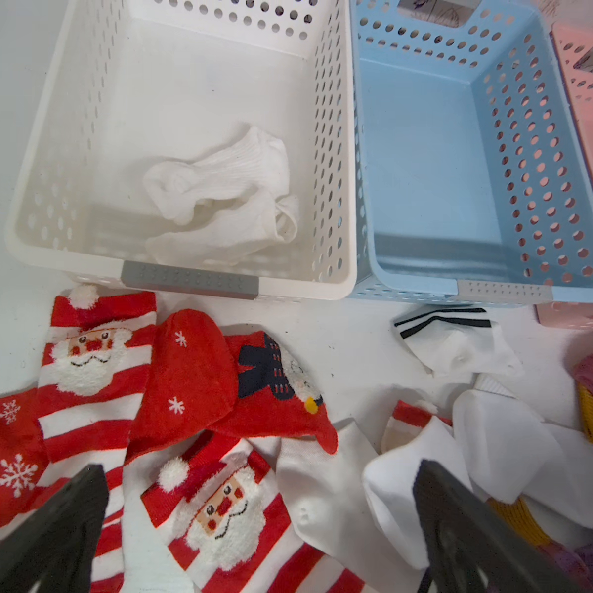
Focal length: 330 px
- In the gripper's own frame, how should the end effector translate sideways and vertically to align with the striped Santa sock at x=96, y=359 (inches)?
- The in-plane displacement from the gripper axis to the striped Santa sock at x=96, y=359 amounts to 4.5 in left and 2.1 in down.
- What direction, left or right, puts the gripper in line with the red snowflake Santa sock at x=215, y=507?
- From what I can see, left.
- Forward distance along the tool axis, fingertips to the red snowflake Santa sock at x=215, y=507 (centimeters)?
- Estimated 7.8 cm.
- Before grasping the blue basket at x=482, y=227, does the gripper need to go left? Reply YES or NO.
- NO
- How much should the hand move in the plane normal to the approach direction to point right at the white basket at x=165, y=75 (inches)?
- Aligning the claw with the white basket at x=165, y=75 in the gripper frame takes 3.7 in left and 4.7 in up.
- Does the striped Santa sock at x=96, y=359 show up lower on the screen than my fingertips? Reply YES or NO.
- NO.
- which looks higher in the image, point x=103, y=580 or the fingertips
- In the image, the fingertips appear higher than point x=103, y=580.
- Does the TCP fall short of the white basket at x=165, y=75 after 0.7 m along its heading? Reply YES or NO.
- NO
